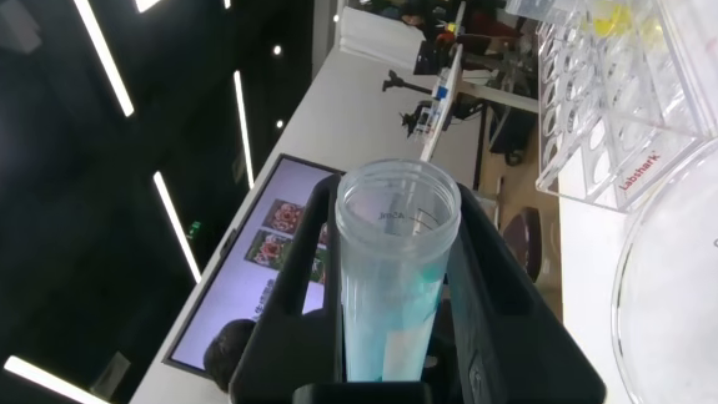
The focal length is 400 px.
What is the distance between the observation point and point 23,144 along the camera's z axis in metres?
3.205

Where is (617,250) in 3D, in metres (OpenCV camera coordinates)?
(0.199, 0.037, 0.308)

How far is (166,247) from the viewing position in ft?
15.589

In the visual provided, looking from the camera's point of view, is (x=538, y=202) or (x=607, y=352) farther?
(x=538, y=202)

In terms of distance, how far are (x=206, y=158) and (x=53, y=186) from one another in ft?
5.985

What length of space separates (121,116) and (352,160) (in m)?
2.308

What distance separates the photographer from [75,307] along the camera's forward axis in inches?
150.57

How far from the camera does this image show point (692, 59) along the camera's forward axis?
11.28 inches

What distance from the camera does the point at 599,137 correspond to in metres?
0.373

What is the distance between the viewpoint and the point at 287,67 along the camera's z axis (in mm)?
5987

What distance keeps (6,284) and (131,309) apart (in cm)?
132.5

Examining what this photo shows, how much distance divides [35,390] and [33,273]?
1097 mm

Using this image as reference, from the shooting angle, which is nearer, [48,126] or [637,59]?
[637,59]

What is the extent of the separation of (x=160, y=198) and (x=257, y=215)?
1915mm

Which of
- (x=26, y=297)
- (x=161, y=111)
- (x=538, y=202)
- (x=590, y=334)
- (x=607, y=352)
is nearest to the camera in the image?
(x=607, y=352)

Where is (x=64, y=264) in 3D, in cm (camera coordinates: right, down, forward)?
(-272.0, 58.2, 366.1)

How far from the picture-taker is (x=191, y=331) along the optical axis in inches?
104.21

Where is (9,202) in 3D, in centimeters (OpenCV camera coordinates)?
(-280.9, 0.5, 318.5)

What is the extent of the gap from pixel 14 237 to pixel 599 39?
13.898 ft

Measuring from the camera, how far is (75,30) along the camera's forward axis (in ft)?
11.150

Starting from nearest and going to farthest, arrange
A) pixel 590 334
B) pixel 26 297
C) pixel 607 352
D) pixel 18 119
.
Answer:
pixel 607 352 → pixel 590 334 → pixel 18 119 → pixel 26 297

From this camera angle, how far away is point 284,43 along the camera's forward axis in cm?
577.7
